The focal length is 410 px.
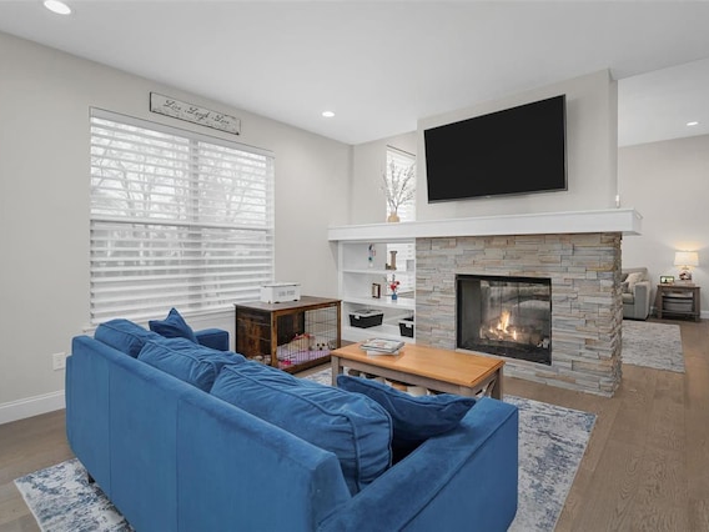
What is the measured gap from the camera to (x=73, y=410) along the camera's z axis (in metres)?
2.06

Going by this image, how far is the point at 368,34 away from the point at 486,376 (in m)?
2.31

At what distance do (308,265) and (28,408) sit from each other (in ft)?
9.17

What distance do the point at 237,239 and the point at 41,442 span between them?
88.3 inches

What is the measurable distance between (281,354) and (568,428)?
244 centimetres

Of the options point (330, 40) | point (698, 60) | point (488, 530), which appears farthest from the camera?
point (698, 60)

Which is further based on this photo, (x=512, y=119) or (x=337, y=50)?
(x=512, y=119)

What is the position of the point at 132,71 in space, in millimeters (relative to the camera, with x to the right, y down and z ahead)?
(-1758, -1541, 3221)

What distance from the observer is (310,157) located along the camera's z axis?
4779 millimetres

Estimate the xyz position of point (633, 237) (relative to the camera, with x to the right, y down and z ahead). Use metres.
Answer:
(4.68, -0.47, 6.77)

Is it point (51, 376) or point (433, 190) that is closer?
point (51, 376)

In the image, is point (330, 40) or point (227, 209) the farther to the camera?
point (227, 209)

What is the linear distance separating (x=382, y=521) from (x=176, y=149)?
3533mm

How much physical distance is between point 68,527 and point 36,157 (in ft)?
7.73

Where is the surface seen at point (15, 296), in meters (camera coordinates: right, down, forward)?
(-2.25, 0.20, 2.70)

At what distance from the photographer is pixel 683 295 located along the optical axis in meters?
6.12

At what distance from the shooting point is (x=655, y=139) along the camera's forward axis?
624 centimetres

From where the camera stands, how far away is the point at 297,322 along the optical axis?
438 centimetres

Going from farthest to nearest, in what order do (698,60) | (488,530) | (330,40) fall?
(698,60)
(330,40)
(488,530)

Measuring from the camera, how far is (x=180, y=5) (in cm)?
241

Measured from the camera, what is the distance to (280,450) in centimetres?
89

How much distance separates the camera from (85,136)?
3.00 meters

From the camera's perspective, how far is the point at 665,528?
5.37 ft
